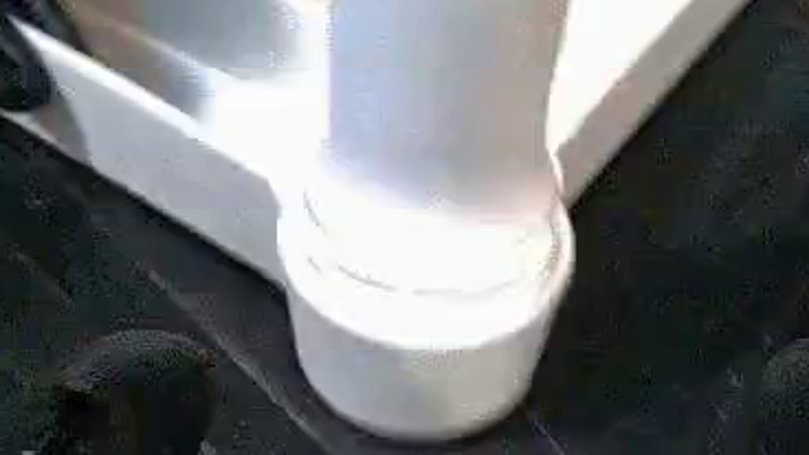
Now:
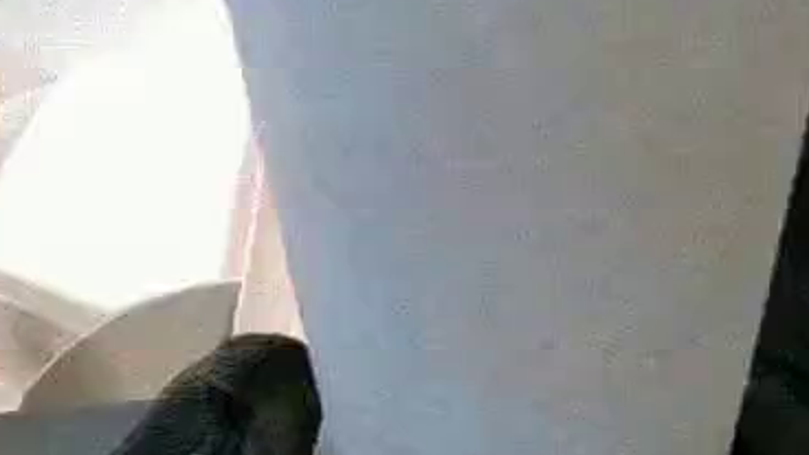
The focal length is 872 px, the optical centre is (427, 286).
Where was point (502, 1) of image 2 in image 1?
out of view
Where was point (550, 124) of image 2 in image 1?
out of view
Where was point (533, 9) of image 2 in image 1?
out of view
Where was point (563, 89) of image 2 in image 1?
out of view
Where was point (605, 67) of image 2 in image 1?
out of view
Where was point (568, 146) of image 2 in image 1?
out of view
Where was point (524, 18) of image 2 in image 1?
out of view
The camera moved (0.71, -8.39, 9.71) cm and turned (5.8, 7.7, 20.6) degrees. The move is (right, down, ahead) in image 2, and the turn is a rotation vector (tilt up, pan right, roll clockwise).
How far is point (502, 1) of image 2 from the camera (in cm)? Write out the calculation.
In image 1: out of view, so can't triangulate
Estimated depth: about 4.7 cm
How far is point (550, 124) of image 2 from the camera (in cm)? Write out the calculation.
In image 1: out of view, so can't triangulate
Estimated depth: about 5.2 cm
